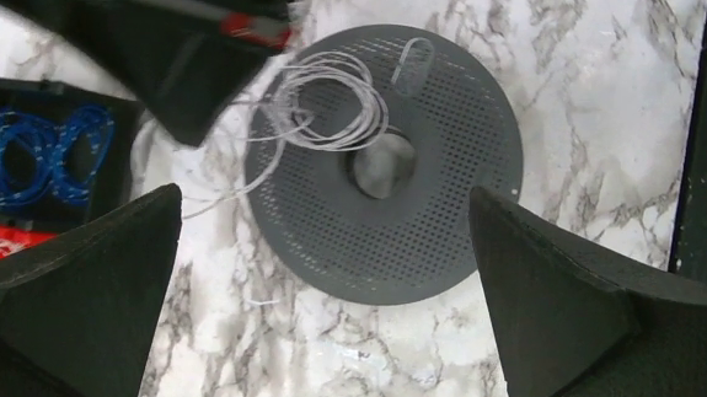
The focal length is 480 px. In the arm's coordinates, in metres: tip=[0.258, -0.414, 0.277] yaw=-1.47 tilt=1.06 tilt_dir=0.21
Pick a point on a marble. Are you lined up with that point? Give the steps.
Marble: pixel (578, 1)
Going straight down, the gripper lands at: (392, 211)
Gap right in the image ~ 0.151 m
Gap up in the image ~ 0.170 m
Image right, in the arm's axes = (cos(yaw), sin(yaw)) = (cos(-1.47), sin(-1.47)) = (0.101, -0.995)
Image up, in the arm's axes = (-sin(yaw), cos(yaw)) = (0.995, 0.101)
Move = gap right * image right + gap up * image up = 0.151 * (0.101, -0.995) + 0.170 * (0.995, 0.101) = (0.184, -0.133) m
Goal = tip + move = (0.258, -0.414) + (0.184, -0.133) = (0.442, -0.547) m
Length of the move = sqrt(0.184**2 + (-0.133)**2) = 0.227 m
Lined up (within 0.02 m)? 0.227 >= 0.02, so no
